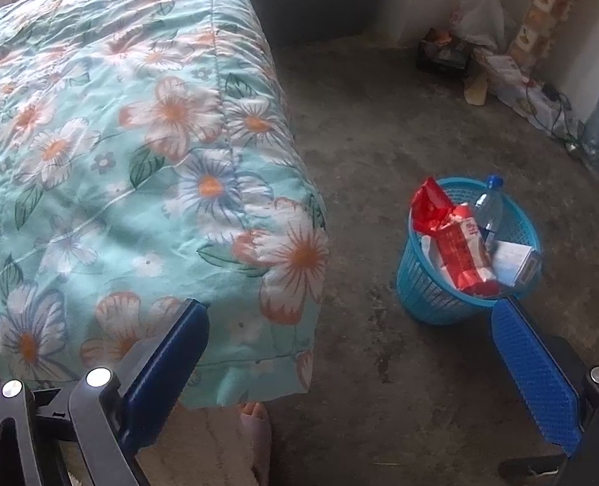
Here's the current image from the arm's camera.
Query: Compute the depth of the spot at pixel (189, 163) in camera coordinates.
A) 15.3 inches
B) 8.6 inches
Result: B) 8.6 inches
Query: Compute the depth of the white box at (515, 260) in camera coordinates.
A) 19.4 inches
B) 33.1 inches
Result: A) 19.4 inches
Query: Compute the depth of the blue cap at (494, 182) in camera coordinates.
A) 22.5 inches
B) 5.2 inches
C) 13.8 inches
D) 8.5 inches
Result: A) 22.5 inches
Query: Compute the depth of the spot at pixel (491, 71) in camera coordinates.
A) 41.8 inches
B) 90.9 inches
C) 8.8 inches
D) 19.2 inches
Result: A) 41.8 inches
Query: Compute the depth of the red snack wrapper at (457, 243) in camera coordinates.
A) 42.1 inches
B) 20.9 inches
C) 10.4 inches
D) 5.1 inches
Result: B) 20.9 inches
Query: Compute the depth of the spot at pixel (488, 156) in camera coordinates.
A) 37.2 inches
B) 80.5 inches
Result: A) 37.2 inches
